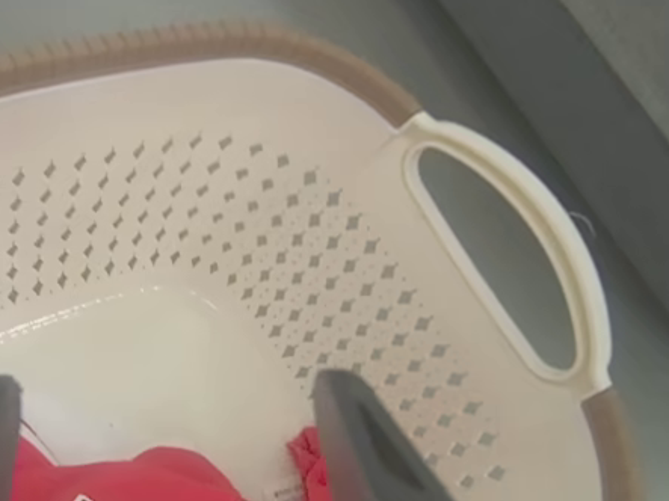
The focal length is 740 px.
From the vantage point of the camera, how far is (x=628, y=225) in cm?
46.1

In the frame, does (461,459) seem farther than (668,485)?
No

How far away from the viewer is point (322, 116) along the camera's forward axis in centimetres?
29.6

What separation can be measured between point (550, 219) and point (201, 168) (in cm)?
13.7

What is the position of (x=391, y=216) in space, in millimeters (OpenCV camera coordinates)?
(22, -13, 304)

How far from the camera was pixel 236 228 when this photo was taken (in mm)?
348

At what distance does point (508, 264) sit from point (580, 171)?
67 millimetres

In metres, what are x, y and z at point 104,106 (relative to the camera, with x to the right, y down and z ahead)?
(-0.079, -0.051, 0.255)

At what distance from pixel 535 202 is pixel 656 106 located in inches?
7.15

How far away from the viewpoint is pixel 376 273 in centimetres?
31.7

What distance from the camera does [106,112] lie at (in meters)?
0.258

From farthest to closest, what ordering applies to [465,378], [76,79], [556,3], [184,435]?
[556,3], [184,435], [465,378], [76,79]

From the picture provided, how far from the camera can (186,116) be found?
0.283 metres

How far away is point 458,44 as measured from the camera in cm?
59.0

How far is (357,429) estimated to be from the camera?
9.3 centimetres

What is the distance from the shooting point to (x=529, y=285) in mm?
489

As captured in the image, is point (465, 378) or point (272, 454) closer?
point (465, 378)

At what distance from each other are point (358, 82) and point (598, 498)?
0.545 feet

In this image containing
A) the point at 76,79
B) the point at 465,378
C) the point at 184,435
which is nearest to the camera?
the point at 76,79

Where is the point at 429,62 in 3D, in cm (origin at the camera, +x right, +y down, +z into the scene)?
(6.5, -13.1, 56.2)

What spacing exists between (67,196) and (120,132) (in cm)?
3.8

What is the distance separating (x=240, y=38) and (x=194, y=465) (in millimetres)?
172

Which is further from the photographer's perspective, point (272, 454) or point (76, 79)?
point (272, 454)
